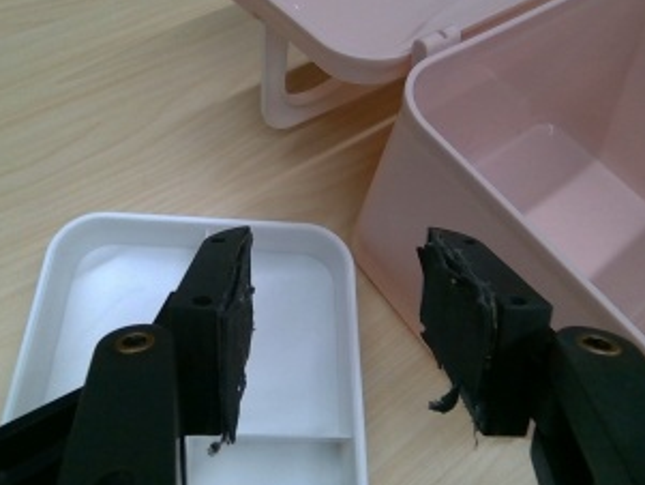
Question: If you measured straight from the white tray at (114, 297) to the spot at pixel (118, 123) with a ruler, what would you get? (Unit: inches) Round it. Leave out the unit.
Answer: 5

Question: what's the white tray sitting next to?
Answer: a pink box

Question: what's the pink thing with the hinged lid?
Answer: an open storage box

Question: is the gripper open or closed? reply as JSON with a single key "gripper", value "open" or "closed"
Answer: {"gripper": "open"}

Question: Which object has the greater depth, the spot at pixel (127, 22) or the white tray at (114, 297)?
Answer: spot at pixel (127, 22)

